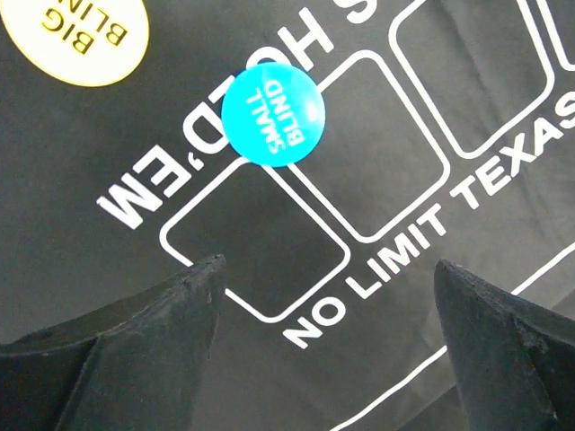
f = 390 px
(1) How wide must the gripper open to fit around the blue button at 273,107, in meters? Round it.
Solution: 0.05 meters
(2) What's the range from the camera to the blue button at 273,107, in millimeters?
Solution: 185 millimeters
